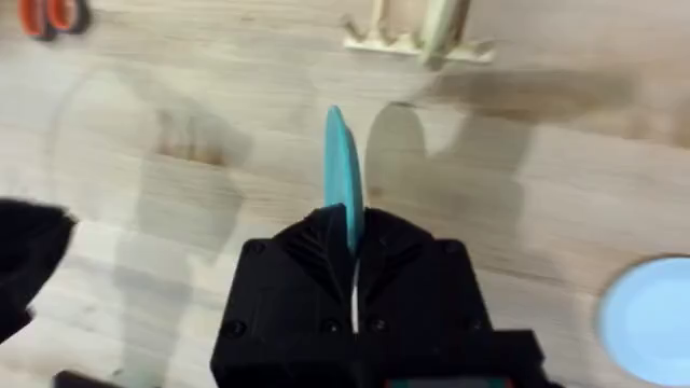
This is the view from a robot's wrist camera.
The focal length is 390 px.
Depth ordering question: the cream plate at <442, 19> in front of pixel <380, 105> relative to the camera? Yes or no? yes
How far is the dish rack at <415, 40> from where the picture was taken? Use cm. Maybe 33.7 cm.
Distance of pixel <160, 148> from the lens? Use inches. The depth is 16.5 in.
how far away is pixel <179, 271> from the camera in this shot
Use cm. Roughly 43.4 cm from the viewpoint.
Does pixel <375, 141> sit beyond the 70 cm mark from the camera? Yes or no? no
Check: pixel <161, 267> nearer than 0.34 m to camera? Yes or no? no
